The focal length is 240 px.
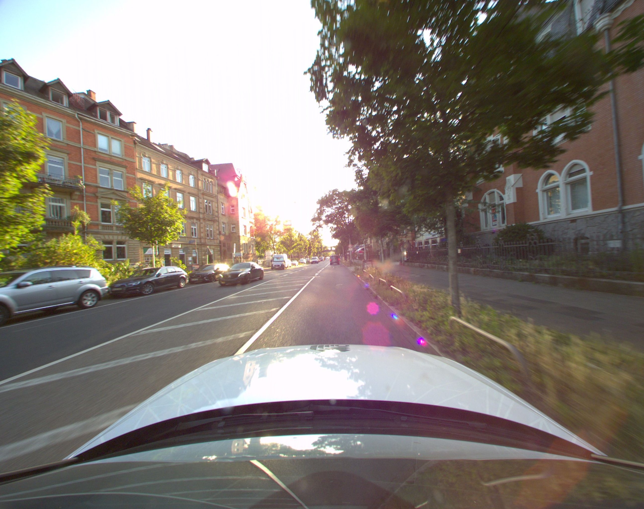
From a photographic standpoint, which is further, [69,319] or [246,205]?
[246,205]

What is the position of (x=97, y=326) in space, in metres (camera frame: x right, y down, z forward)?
(-5.87, 1.86, 6.18)

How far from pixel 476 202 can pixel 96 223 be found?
3478cm

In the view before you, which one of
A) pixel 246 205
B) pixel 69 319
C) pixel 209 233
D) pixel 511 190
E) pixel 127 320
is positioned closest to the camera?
pixel 127 320

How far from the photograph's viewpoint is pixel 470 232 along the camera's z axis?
21.3m

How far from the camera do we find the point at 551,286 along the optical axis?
7.05 metres

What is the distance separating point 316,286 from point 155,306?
6651mm

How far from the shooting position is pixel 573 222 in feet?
41.0

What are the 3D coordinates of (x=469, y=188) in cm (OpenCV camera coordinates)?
(307, -137, 515)

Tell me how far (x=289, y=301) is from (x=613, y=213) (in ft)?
47.8

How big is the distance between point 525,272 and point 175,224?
19977 millimetres

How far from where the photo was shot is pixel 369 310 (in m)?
6.66

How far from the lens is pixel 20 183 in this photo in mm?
9464

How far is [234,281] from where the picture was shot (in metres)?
15.0

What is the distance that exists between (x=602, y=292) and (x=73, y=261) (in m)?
24.0

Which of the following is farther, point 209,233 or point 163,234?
point 209,233

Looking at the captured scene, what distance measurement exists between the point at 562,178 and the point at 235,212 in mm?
44001

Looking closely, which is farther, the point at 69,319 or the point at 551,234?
the point at 551,234

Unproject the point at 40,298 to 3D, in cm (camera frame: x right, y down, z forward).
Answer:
(-933, 147, 787)

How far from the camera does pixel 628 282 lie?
531 centimetres

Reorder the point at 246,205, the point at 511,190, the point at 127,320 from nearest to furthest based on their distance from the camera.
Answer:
the point at 127,320 → the point at 511,190 → the point at 246,205

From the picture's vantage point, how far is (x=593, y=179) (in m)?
11.3

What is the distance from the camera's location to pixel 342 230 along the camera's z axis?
34.8 meters
